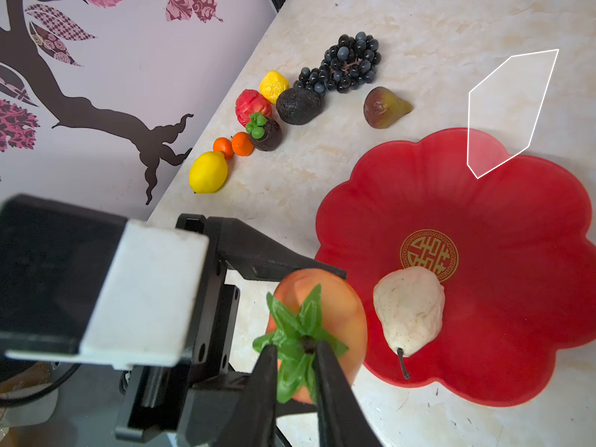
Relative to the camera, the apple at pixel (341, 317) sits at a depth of 11.7 centimetres.
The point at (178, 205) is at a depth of 56.5 centimetres.
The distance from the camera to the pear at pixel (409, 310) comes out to 23.0 centimetres.
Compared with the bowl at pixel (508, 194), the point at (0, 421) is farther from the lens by 22.4 centimetres.
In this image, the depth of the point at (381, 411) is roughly 27.2 centimetres.
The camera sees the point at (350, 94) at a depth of 43.4 centimetres.
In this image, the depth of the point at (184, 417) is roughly 11.2 centimetres.
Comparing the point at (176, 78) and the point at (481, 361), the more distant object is the point at (176, 78).
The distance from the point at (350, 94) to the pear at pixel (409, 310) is 35.0 centimetres.
